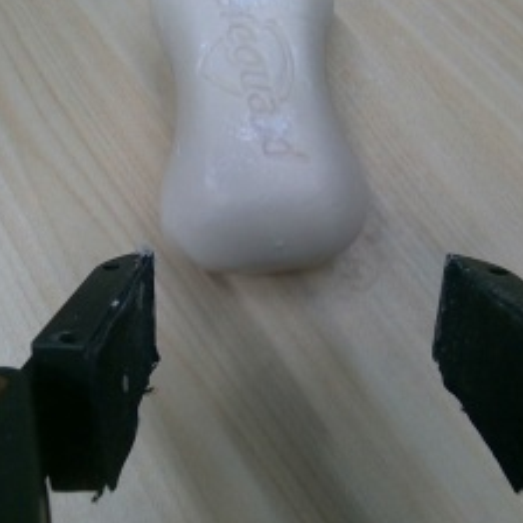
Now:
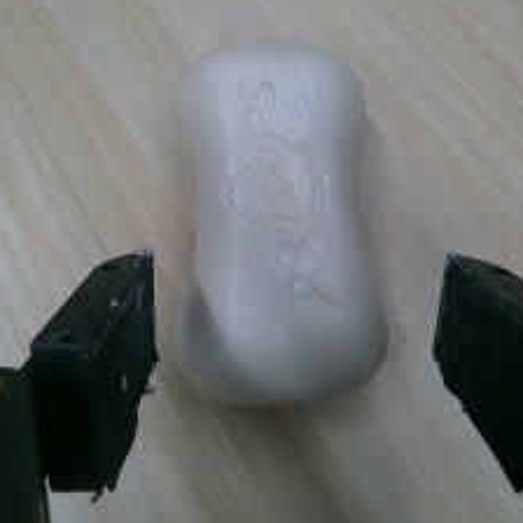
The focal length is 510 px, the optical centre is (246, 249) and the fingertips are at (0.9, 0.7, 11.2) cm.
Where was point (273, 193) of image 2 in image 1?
[244, 64]
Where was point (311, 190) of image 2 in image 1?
[281, 60]
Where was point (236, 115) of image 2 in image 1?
out of view
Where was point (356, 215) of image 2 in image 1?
[327, 89]
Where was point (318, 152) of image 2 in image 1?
[286, 27]
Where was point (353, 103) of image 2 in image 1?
out of view
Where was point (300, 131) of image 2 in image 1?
[268, 9]
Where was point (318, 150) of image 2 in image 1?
[286, 25]
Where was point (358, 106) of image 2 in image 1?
out of view
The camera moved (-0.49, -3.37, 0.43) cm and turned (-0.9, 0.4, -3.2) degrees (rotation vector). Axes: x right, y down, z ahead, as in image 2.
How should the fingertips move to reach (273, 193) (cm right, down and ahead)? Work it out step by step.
Match in image 1: (244, 64)
Lens distortion: small
Corrected for the turn = (244, 64) rotated by (0.9, -0.4, 3.2) degrees = (251, 55)
Disparity in y = 55 − 193 = -138 px
Pixels from centre = 55 − 249 = -194 px
Depth = (focal length × move down − pixels from centre × move ahead) / disparity = (510 × (-3.37) − (-194) × 0.43) / (-138) = (-1718.7 − (-83.42)) / (-138) = -1635.28 / (-138) = 11.8 cm
Right of the camera = (x − centre x) × depth / focal length = (273 − 246) × 11.8 / 510 = 0.6 cm
Down from the camera = (y − centre y) × depth / focal length = (193 − 249) × 11.8 / 510 = -1.3 cm
Offset = (right, down, depth) − fingertips = (0.6, -1.3, 11.8) − (0.9, 0.7, 11.2) = (-0.3, -2.0, 0.6) cm
Between the fingers? maybe
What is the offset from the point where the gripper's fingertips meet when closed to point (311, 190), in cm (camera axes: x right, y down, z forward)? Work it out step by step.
Match in image 1: (281, 60)
Lens distortion: small
Corrected for the turn = (281, 60) rotated by (0.9, -0.4, 3.2) degrees = (288, 53)
Disparity in y = 53 − 190 = -137 px
Pixels from centre = 53 − 249 = -196 px
Depth = (focal length × move down − pixels from centre × move ahead) / disparity = (510 × (-3.37) − (-196) × 0.43) / (-137) = (-1718.7 − (-84.28)) / (-137) = -1634.42 / (-137) = 11.9 cm
Right of the camera = (x − centre x) × depth / focal length = (311 − 246) × 11.9 / 510 = 1.5 cm
Down from the camera = (y − centre y) × depth / focal length = (190 − 249) × 11.9 / 510 = -1.4 cm
Offset = (right, down, depth) − fingertips = (1.5, -1.4, 11.9) − (0.9, 0.7, 11.2) = (0.6, -2.1, 0.7) cm
Between the fingers? maybe
